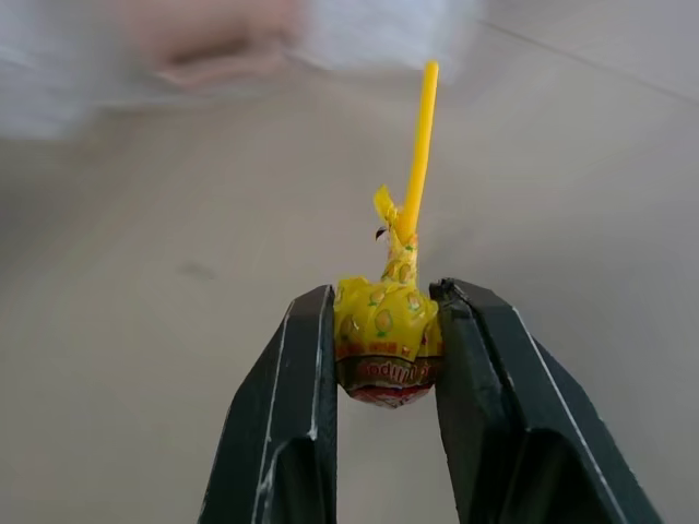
The range from the camera to the yellow wrapped lollipop located at column 386, row 344 is 7.9 centimeters.
The surface at column 370, row 353 has a depth from the camera of 8.0 centimeters.
Measured point to point, the yellow wrapped lollipop located at column 386, row 344 and the surface at column 402, row 248 are 2.6 centimeters apart.
The picture puts the surface at column 262, row 392 at a depth of 6.5 centimeters.
The direct distance between the surface at column 393, row 370 and the surface at column 293, row 349 works out to 2.0 centimeters.
